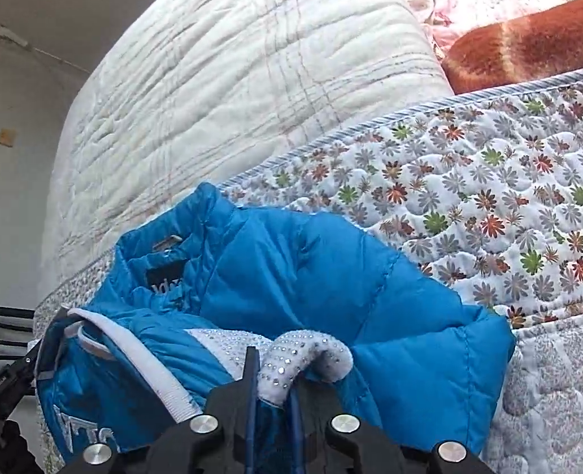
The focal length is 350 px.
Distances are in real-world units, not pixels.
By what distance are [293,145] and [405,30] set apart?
0.470 feet

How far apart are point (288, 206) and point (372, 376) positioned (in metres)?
0.15

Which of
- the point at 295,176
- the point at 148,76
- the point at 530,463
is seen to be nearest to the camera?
the point at 530,463

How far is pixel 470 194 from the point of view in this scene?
18.5 centimetres

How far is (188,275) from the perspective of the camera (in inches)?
11.29

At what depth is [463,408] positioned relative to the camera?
12.5 cm

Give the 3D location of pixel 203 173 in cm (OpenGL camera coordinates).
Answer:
(-8.9, 6.5, -34.3)

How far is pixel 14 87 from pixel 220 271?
6.044ft

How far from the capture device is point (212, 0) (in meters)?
0.46

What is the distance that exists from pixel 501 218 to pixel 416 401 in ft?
0.36

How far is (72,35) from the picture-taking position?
1.23m

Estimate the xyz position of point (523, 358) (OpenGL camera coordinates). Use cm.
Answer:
(12.6, -6.1, -14.8)

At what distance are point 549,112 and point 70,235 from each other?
0.75m

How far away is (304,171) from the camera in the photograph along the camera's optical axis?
0.855 feet

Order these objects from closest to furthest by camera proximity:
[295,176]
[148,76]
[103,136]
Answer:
[295,176] → [148,76] → [103,136]

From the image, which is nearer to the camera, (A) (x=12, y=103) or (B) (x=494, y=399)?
(B) (x=494, y=399)

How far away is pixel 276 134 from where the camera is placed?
294 mm

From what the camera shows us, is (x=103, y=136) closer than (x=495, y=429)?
No

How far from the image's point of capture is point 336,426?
73 millimetres

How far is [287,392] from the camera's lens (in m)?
0.09

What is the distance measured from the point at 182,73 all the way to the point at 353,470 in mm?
505

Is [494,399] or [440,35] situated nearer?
[494,399]

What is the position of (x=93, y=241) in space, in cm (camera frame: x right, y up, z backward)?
(-32.2, -0.2, -50.2)
